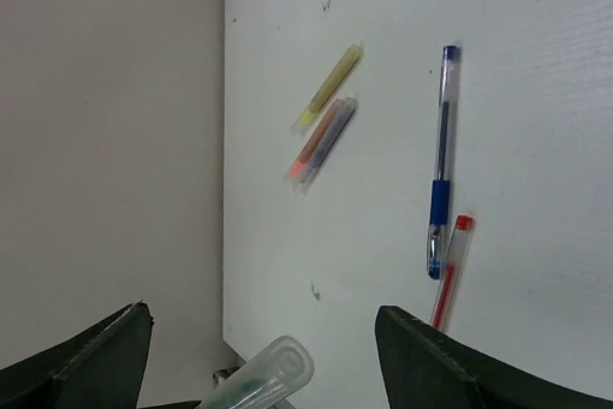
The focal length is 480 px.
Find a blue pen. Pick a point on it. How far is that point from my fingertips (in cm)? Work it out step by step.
Where the fingertips would meet: at (261, 315), depth ~ 14.9 cm
Blue pen: at (448, 82), depth ~ 30.3 cm
Ahead = object depth - fingertip depth = 30.3 - 14.9 = 15.4 cm
Right of the fingertips ~ 12.1 cm
Down from the fingertips ~ -12.8 cm
Total distance = sqrt(ahead**2 + right**2 + down**2) = sqrt(15.4**2 + 12.1**2 + (-12.8)**2) = 23.4 cm
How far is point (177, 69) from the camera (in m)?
0.67
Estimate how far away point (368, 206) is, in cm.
38.6
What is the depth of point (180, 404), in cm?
16.1
